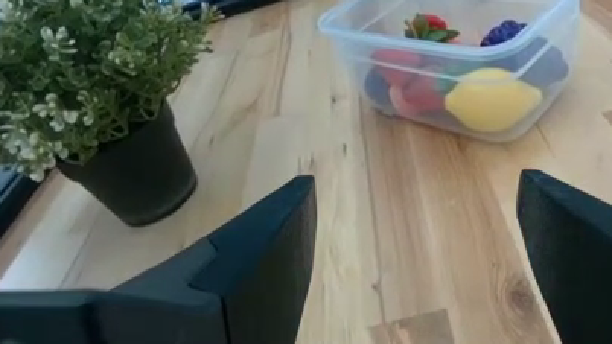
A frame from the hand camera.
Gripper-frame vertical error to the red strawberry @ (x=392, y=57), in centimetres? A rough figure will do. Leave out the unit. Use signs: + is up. -3
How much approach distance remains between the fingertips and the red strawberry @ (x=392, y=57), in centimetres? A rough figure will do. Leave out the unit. 24
